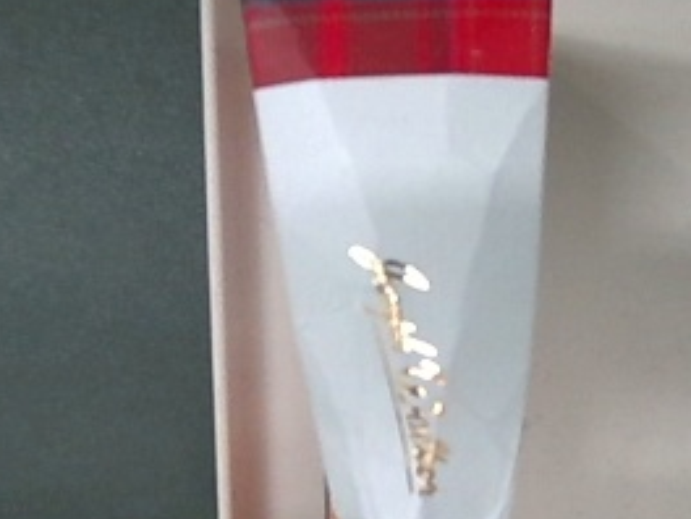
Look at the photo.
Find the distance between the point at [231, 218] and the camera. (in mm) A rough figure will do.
231 mm
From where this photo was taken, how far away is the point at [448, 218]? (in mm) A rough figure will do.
124 mm
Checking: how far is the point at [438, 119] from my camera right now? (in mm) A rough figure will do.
124 mm
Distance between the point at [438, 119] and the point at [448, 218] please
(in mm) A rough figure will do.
12 mm
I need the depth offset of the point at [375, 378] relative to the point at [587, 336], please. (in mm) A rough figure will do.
-101 mm
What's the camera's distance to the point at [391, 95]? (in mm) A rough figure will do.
124 mm
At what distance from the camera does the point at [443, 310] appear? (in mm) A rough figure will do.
124 mm
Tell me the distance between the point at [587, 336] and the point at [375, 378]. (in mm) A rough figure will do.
113 mm
